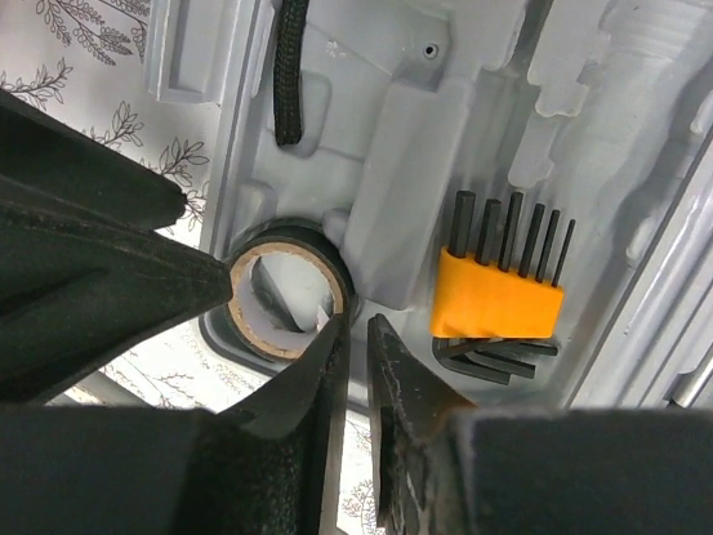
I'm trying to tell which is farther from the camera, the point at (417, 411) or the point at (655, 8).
the point at (655, 8)
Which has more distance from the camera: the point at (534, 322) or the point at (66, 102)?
the point at (66, 102)
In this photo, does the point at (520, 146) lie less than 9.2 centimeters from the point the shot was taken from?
no
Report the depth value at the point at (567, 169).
approx. 13.4 centimeters
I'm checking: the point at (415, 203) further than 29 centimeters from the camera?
no
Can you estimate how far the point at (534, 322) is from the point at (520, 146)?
approx. 5.1 centimeters
